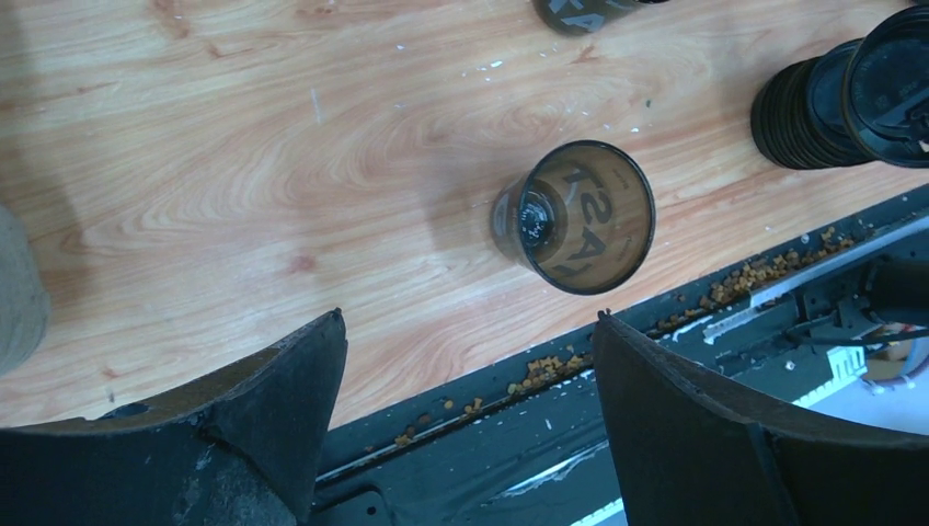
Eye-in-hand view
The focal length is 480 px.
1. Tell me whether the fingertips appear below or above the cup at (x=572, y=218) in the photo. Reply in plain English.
The fingertips appear below the cup at (x=572, y=218) in the photo.
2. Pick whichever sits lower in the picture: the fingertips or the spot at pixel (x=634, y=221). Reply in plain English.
In the picture, the fingertips appear lower than the spot at pixel (x=634, y=221).
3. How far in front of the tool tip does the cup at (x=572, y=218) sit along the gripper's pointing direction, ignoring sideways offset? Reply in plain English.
Counting only the direction the gripper points, the cup at (x=572, y=218) is ahead of the jaw tips by 170 millimeters.
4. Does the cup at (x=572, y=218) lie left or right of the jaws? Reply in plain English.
Horizontally, the cup at (x=572, y=218) is offset from the gripper to the right.
